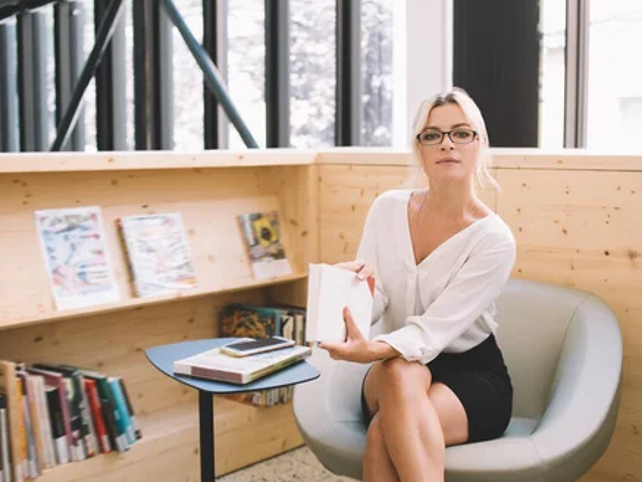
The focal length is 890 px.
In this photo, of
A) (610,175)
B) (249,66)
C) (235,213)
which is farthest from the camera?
(249,66)

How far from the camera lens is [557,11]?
5.19 meters

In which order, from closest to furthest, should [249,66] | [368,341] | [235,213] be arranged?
[368,341] < [235,213] < [249,66]

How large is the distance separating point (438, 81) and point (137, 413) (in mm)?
2876

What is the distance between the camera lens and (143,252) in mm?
3655

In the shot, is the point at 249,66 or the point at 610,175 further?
the point at 249,66

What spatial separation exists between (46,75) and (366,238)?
6.73 m

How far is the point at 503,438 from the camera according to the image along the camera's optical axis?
248 centimetres

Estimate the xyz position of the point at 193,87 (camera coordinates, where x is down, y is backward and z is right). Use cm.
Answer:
(-124, -727, -103)

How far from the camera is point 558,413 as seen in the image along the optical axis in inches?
96.7

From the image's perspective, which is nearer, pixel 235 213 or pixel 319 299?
pixel 319 299

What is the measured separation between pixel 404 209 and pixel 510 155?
665mm

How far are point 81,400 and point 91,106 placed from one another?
524cm

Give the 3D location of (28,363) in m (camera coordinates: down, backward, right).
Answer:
(0.47, -3.51, -1.12)

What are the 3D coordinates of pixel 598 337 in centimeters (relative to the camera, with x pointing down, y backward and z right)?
(30, -274, 86)

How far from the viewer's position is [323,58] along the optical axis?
642 cm

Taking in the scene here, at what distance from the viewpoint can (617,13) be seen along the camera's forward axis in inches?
196

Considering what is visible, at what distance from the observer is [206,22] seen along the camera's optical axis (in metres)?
7.06

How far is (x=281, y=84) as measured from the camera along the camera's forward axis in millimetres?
6676

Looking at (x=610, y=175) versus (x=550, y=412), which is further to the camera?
(x=610, y=175)

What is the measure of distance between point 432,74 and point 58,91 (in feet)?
14.4

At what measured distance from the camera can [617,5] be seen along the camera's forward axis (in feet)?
16.3

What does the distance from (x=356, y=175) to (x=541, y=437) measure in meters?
1.80
